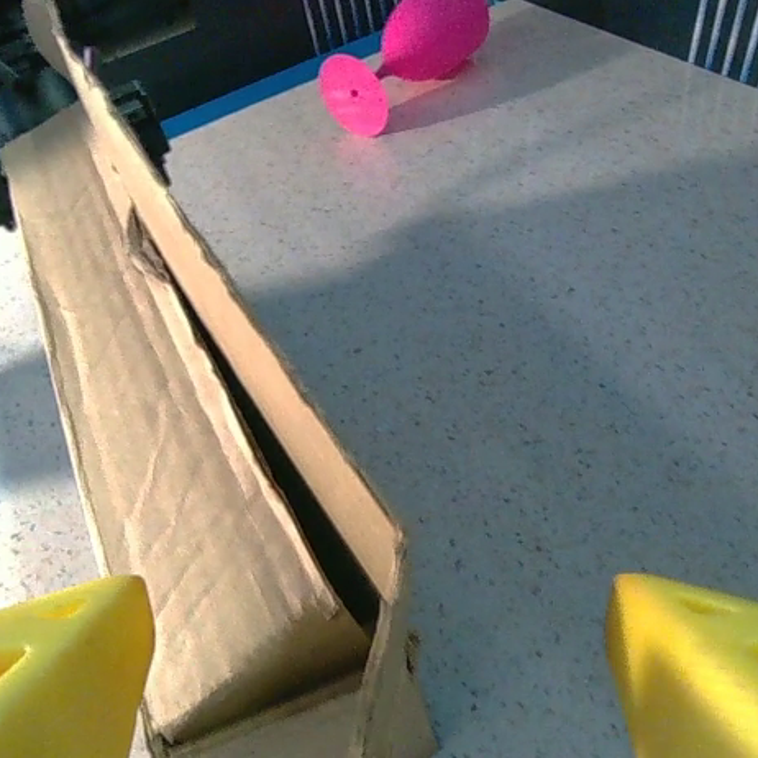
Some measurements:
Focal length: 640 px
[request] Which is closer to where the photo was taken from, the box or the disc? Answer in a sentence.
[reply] Of the box and the disc, the one in front from the camera's view is the box.
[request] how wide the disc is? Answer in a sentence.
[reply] The disc is approximately 7.4 cm in width.
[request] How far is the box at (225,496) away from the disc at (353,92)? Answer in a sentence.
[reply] The segment joining the box at (225,496) and the disc at (353,92) has a length of 50.0 cm.
